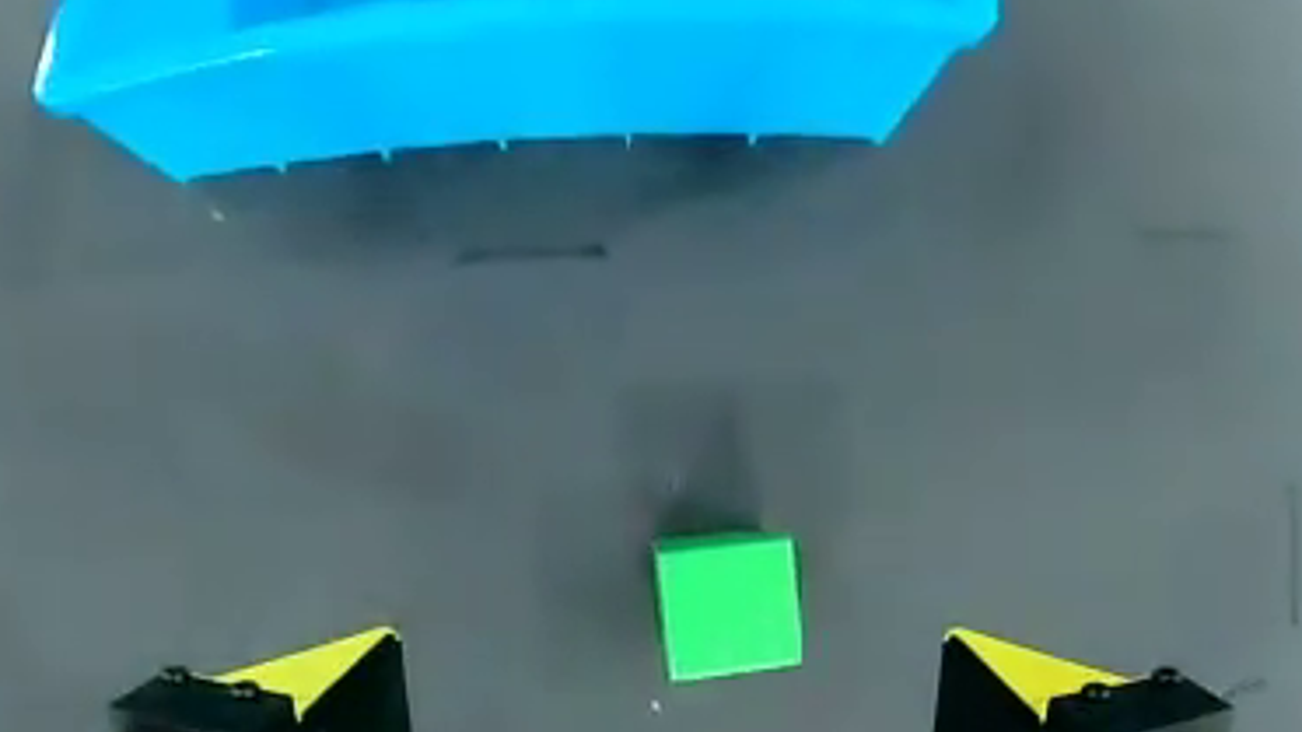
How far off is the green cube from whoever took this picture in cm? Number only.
15.1

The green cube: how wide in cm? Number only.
2.9

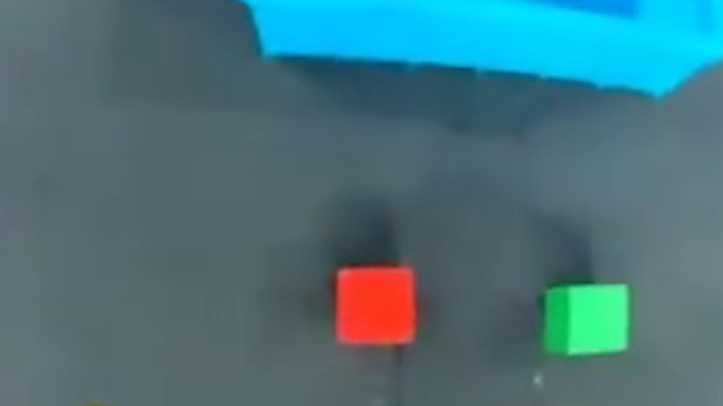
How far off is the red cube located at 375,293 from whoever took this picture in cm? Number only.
23.2

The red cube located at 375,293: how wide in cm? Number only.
3.2

